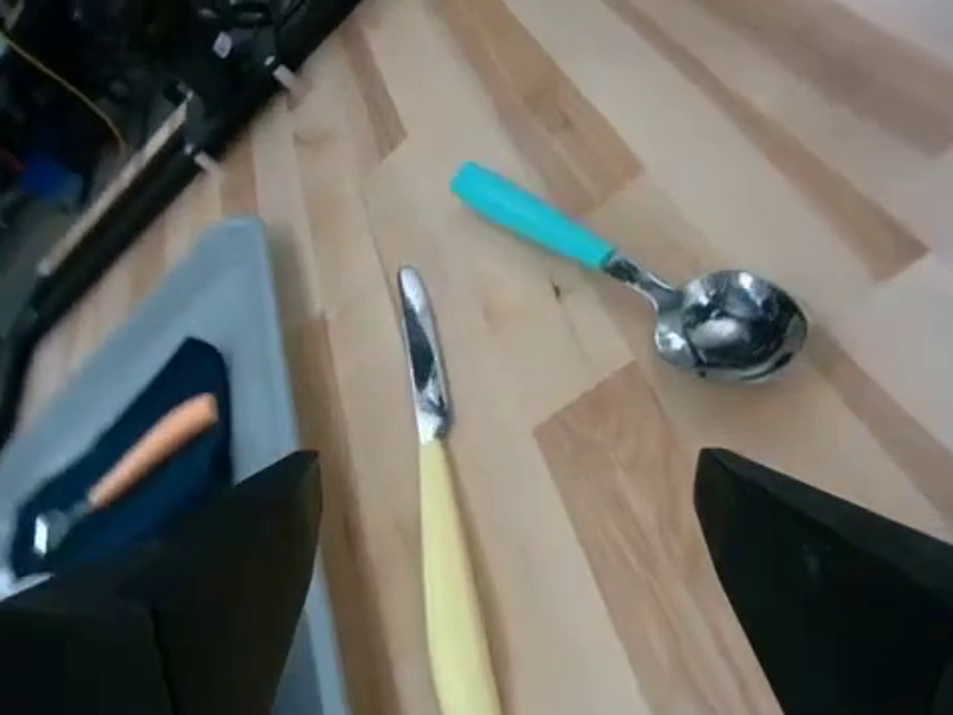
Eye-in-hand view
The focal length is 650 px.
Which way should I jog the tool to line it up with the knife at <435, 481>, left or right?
left
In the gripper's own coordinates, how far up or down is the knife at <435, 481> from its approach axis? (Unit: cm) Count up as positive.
-7.3
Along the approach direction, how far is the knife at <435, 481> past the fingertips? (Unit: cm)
12.7
